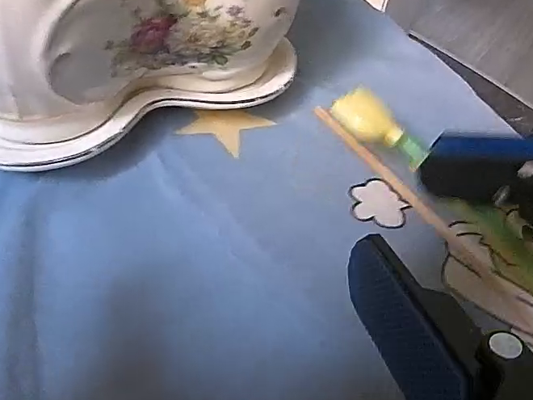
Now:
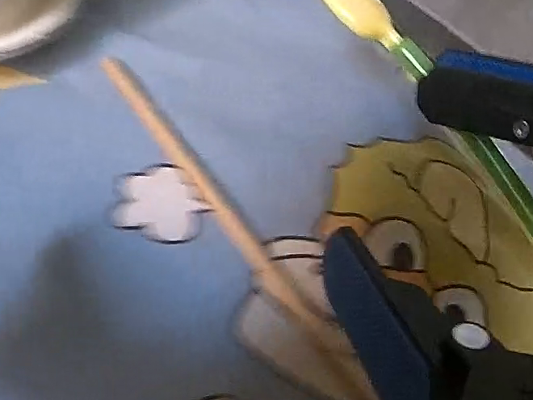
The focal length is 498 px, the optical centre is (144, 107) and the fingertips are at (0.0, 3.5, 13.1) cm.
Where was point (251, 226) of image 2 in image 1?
[437, 216]
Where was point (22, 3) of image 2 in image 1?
[267, 62]
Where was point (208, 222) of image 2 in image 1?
[412, 214]
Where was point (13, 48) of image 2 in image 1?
[267, 95]
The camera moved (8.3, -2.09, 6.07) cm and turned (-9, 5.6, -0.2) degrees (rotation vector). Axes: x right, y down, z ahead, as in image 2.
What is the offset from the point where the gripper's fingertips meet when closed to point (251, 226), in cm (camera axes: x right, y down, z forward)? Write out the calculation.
In image 1: (437, 216)
Lens distortion: too large to triangulate
Estimated depth ≈ 15.9 cm
Right of the camera = (x - centre x) * depth / focal length = (251 - 144) * 15.9 / 498 = 3.4 cm
Down from the camera = (y - centre y) * depth / focal length = (226 - 107) * 15.9 / 498 = 3.8 cm
From the fingertips = (right, down, depth) - fingertips = (3.4, 3.8, 15.9) - (0.0, 3.5, 13.1) = (3.4, 0.3, 2.8) cm
Between the fingers? no
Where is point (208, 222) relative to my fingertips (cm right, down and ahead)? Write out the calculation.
In image 1: (412, 214)
Lens distortion: too large to triangulate
Estimated depth ≈ 15.9 cm
Right of the camera = (x - centre x) * depth / focal length = (208 - 144) * 15.9 / 498 = 2.0 cm
Down from the camera = (y - centre y) * depth / focal length = (222 - 107) * 15.9 / 498 = 3.7 cm
From the fingertips = (right, down, depth) - fingertips = (2.0, 3.7, 15.9) - (0.0, 3.5, 13.1) = (2.0, 0.2, 2.8) cm
Between the fingers? no
